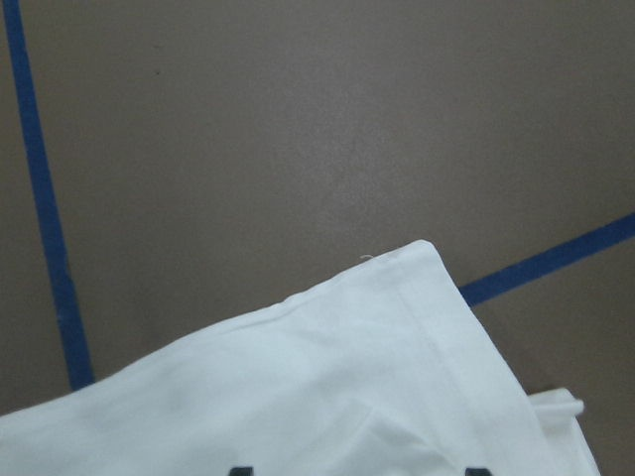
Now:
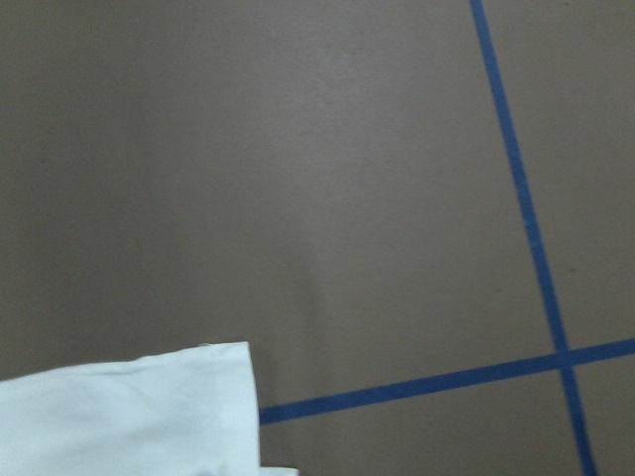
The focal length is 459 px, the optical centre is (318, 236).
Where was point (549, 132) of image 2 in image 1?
out of view
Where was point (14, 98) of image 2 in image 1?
[101, 25]
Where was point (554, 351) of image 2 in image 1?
out of view
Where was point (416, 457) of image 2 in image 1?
out of view
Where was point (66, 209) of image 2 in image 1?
[183, 108]
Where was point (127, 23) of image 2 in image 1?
out of view
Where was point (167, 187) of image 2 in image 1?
[289, 66]
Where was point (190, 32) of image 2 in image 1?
out of view
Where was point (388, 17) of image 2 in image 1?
out of view
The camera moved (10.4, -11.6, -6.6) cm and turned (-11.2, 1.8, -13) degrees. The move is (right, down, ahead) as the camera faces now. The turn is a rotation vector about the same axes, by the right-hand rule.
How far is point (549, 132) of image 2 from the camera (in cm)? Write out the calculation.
In image 1: out of view, so can't triangulate
Depth: about 33.5 cm
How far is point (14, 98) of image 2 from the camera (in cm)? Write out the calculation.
In image 1: (101, 25)
Lens distortion: small
Corrected for the turn = (101, 25) rotated by (11.2, -1.8, 13) degrees = (125, -155)
Disparity in y = -155 - 98 = -253 px
Pixels from centre = -155 - 236 = -391 px
Depth = (focal length * move down - pixels from centre * move ahead) / disparity = (459 * (-11.6) - (-391) * (-6.6)) / (-253) = (-5324.4 - 2580.6) / (-253) = -7905 / (-253) = 31.2 cm
